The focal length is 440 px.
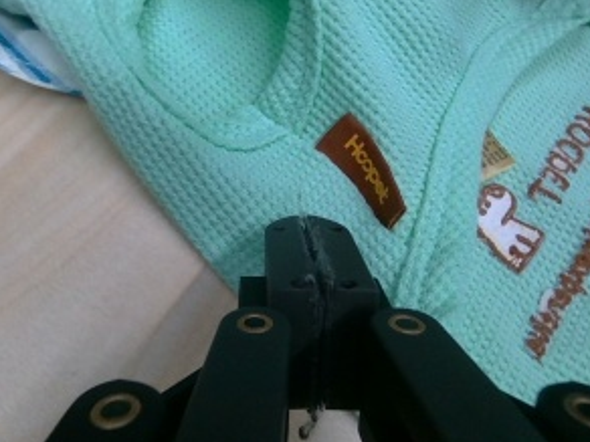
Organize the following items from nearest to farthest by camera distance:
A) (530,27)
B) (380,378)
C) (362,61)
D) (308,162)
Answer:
1. (380,378)
2. (308,162)
3. (362,61)
4. (530,27)

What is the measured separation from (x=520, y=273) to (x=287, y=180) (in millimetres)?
73

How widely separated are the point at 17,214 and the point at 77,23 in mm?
50

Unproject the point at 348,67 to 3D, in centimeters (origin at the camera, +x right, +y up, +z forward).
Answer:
(1.5, 4.2, 12.2)

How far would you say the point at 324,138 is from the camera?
106mm

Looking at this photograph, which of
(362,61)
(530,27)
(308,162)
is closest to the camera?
(308,162)

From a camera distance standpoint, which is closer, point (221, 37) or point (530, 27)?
point (221, 37)

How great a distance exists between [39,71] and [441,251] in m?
0.116

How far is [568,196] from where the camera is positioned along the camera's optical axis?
13.8 cm

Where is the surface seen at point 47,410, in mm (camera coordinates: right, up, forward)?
(-55, -42, 93)

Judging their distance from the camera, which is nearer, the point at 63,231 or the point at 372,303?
the point at 372,303

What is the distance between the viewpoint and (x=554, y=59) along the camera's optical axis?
0.514ft

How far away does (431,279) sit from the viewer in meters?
0.098

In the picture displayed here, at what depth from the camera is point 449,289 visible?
99mm

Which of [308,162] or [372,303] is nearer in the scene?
[372,303]

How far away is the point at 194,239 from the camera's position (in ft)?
0.352

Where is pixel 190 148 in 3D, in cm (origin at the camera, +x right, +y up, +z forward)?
(-2.3, 1.6, 9.6)

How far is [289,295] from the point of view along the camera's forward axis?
2.95 inches

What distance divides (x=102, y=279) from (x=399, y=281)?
71 mm

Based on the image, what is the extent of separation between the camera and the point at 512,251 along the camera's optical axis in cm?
12.7

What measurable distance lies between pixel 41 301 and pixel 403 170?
0.094m

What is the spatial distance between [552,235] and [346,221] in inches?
2.82

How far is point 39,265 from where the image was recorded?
103mm
